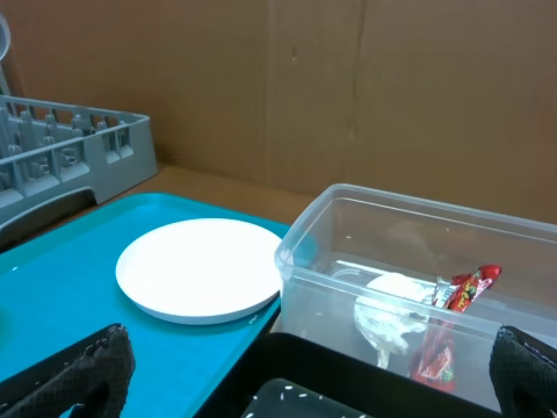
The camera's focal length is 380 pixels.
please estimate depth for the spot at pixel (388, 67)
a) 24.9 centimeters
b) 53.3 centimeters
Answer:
b
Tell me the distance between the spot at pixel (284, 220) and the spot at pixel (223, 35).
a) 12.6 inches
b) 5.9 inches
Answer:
a
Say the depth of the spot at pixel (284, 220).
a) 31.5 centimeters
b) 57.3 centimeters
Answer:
b
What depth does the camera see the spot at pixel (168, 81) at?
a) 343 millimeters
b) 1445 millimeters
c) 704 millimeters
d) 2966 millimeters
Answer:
c
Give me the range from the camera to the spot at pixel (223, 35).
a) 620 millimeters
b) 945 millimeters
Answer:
a
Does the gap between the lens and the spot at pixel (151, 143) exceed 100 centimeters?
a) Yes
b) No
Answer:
b
